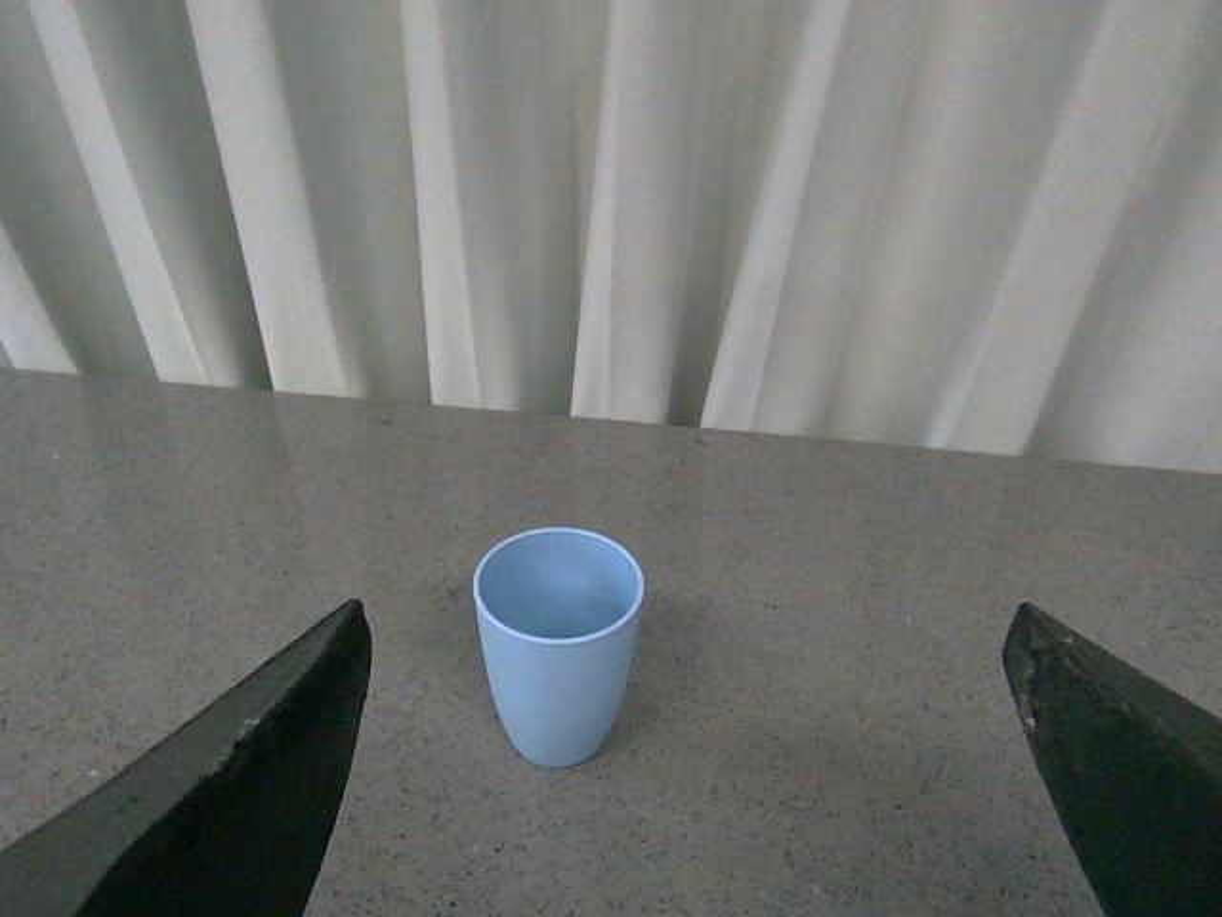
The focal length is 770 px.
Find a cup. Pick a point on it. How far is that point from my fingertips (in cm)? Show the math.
Where the fingertips would meet: at (677, 630), depth ~ 10.2 cm
Cup: at (558, 591), depth ~ 39.3 cm
Ahead = object depth - fingertip depth = 39.3 - 10.2 = 29.1 cm
Right of the fingertips ~ -3.6 cm
Down from the fingertips ~ 4.1 cm
Total distance = sqrt(ahead**2 + right**2 + down**2) = sqrt(29.1**2 + (-3.6)**2 + 4.1**2) = 29.6 cm
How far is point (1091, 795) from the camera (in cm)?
8.4
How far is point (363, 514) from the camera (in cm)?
55.8
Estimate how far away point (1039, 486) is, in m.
0.62
